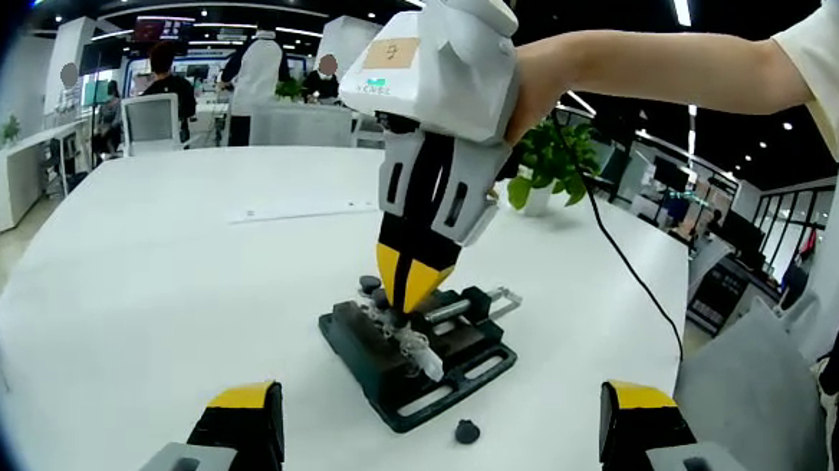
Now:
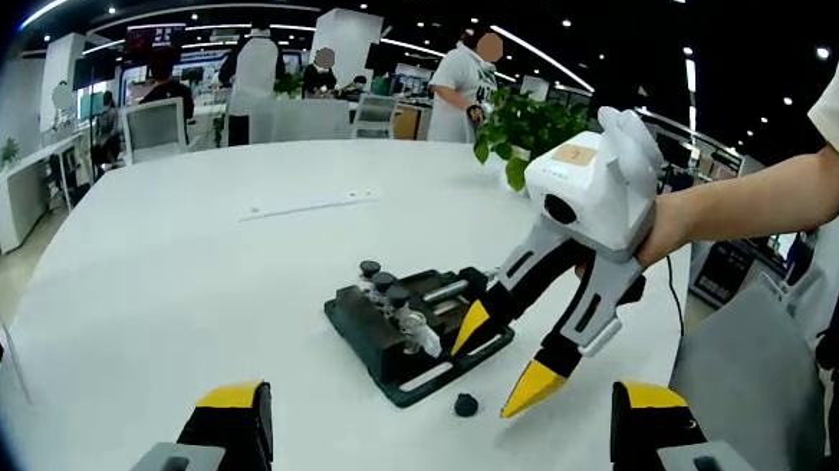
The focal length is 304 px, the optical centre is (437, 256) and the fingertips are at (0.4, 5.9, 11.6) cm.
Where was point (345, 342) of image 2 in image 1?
[340, 360]
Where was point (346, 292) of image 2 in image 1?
[344, 307]
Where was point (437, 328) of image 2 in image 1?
[439, 350]
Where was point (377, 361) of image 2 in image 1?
[374, 383]
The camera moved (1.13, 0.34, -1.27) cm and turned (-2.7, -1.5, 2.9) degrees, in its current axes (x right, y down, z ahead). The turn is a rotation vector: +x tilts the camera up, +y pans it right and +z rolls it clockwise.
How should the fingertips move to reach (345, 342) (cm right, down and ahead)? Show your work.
Match in image 1: (340, 360)
Lens distortion: too large to triangulate
Depth by eye ≈ 26.3 cm
Right of the camera ≈ -8.4 cm
Down from the camera ≈ 7.9 cm
Offset = (right, down, depth) - fingertips = (-8.4, 7.9, 26.3) - (0.4, 5.9, 11.6) = (-8.8, 2.0, 14.7) cm
Is that point where the fingertips would close? no
